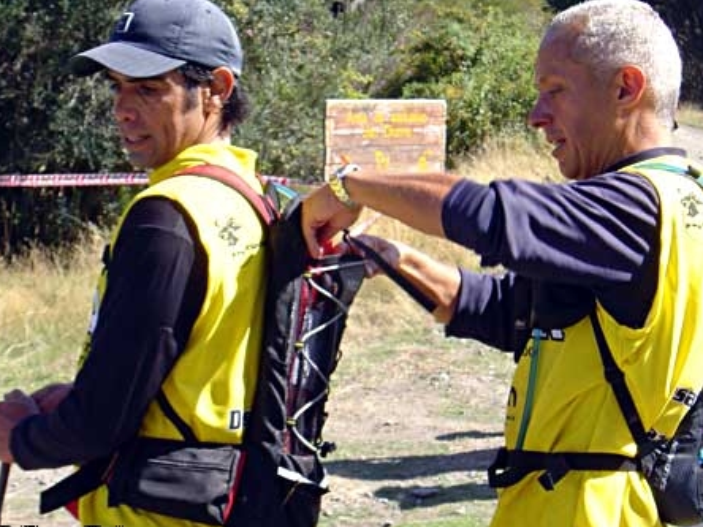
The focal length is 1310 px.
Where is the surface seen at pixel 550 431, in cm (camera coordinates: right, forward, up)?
(38, 254, -32)

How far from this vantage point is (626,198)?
7.89 ft

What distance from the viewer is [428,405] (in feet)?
29.1

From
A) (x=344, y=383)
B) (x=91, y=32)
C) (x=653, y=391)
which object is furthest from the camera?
(x=91, y=32)

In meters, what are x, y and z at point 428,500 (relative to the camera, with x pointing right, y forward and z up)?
(0.41, 6.93, -1.26)

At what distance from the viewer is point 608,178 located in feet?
8.00

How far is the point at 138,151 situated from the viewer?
294cm

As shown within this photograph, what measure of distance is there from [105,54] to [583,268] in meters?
1.15

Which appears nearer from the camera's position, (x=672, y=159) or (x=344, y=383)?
(x=672, y=159)

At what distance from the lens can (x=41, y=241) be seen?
45.3 ft

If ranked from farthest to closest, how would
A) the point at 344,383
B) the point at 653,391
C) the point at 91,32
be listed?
the point at 91,32
the point at 344,383
the point at 653,391

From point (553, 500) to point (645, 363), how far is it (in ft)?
1.06

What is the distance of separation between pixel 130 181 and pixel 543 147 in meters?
6.81

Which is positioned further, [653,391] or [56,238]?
[56,238]

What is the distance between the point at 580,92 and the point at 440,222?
0.47m

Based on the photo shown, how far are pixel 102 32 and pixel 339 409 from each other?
5.95 m

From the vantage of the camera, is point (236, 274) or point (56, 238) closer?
point (236, 274)

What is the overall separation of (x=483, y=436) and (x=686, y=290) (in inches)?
227

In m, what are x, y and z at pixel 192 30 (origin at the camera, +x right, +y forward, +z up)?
(-0.35, 2.86, 0.51)

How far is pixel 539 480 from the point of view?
2.55 meters

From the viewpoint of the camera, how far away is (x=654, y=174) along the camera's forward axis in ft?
8.18

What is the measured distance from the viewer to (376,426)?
8429mm

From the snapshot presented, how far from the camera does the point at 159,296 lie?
2566 millimetres
